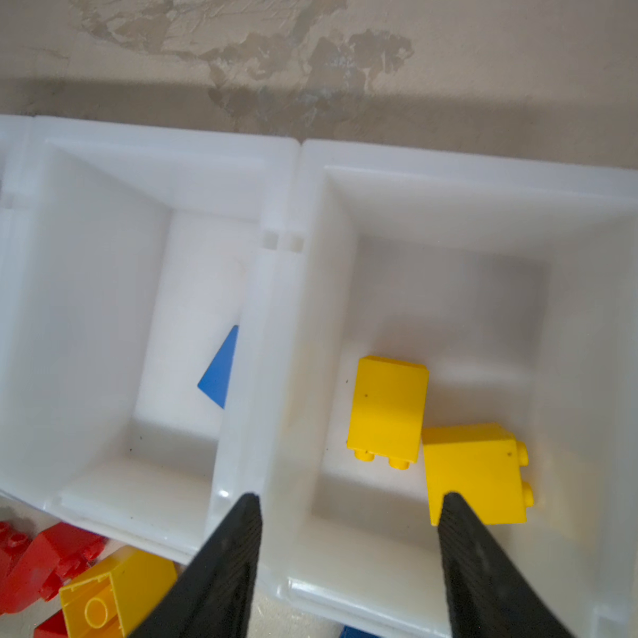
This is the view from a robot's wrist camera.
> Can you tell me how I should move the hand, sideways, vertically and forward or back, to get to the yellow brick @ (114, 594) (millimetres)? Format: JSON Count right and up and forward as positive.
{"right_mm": -113, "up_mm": -103, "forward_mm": 37}
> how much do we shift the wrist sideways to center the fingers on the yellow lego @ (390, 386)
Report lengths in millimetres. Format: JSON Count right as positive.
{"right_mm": 19}
